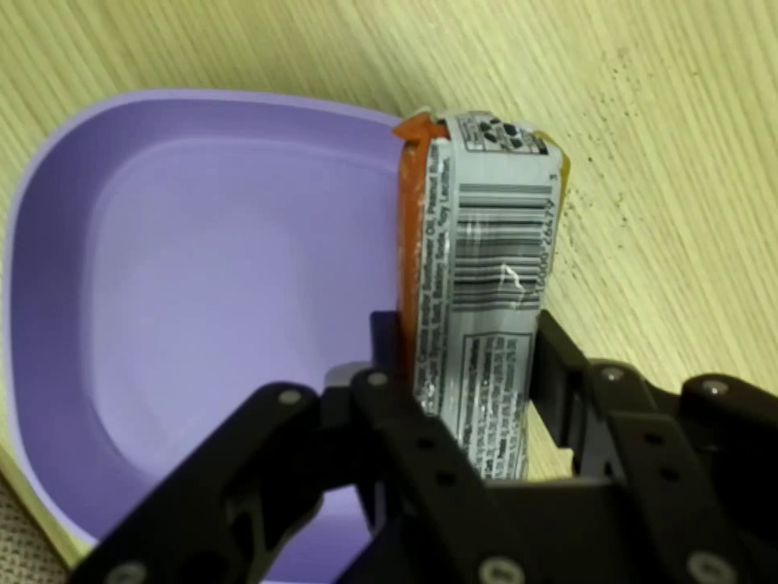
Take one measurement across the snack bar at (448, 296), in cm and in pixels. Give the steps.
Actual size ≈ 3.8 cm
Edge pixels: (398, 296), (543, 296)
Apparent size = 543 - 398 = 145 px
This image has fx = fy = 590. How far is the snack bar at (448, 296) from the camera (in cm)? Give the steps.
Depth = focal length × actual size / apparent size = 590 × 3.8 / 145 = 15.5 cm
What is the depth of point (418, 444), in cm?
9.7
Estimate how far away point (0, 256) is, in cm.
24.6
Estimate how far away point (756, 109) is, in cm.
21.7
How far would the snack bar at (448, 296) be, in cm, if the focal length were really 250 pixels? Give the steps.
Depth = focal length × actual size / apparent size = 250 × 3.8 / 145 = 6.6 cm
